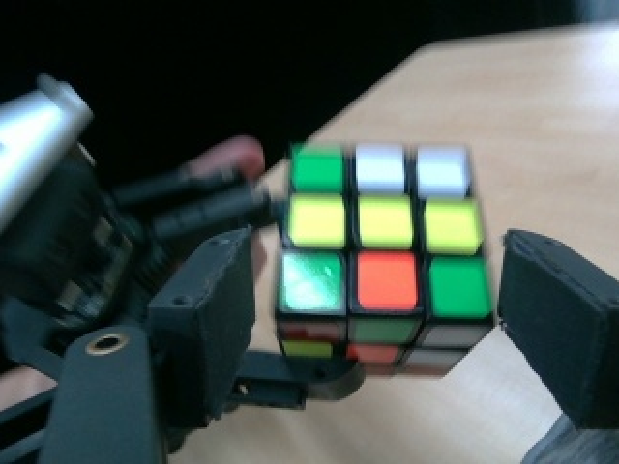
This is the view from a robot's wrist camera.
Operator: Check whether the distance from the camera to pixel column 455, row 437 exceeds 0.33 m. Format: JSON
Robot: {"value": false}
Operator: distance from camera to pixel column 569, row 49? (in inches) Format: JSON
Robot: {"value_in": 17.0}
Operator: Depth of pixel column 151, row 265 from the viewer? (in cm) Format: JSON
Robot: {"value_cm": 17.2}
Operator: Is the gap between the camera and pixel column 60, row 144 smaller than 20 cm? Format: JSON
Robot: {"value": true}
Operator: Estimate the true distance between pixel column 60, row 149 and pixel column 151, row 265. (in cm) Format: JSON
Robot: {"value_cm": 5.6}
